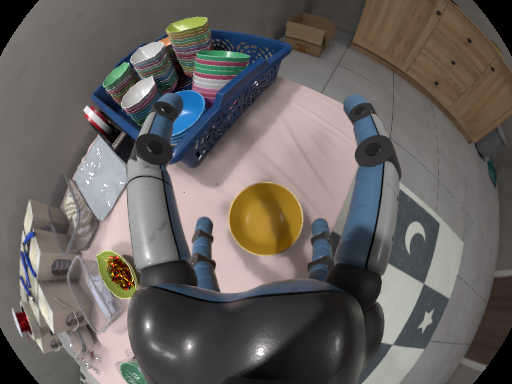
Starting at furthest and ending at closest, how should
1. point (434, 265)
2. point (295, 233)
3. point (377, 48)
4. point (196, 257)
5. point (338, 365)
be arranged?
point (377, 48) > point (434, 265) > point (295, 233) > point (196, 257) > point (338, 365)

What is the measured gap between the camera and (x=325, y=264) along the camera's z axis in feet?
0.39

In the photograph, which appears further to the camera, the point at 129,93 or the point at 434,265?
the point at 434,265

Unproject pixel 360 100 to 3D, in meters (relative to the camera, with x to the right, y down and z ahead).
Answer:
(0.061, -0.053, 0.079)

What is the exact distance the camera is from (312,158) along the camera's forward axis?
26.4 cm

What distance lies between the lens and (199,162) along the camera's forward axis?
0.25 m

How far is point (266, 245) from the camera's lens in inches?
8.22

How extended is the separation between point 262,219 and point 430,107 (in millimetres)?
1545

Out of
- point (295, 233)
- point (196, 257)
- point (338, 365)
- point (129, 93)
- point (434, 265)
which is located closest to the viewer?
point (338, 365)

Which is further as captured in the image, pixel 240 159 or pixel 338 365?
pixel 240 159

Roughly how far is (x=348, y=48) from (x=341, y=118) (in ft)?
4.01

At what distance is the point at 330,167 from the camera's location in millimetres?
258

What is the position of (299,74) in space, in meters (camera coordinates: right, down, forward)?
(0.227, -0.612, 0.748)

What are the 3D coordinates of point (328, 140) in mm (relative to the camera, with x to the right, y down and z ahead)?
(124, -88, 272)

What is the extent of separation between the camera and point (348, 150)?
0.872 feet

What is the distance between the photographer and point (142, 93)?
0.776 ft

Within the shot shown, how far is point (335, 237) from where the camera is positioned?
20.70 inches

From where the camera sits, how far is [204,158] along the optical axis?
0.26 m

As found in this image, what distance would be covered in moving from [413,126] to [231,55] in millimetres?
1047

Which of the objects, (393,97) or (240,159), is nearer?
(240,159)

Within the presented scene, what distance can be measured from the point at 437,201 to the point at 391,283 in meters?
0.51

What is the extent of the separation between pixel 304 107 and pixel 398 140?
708 millimetres

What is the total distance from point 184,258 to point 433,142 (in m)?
1.29
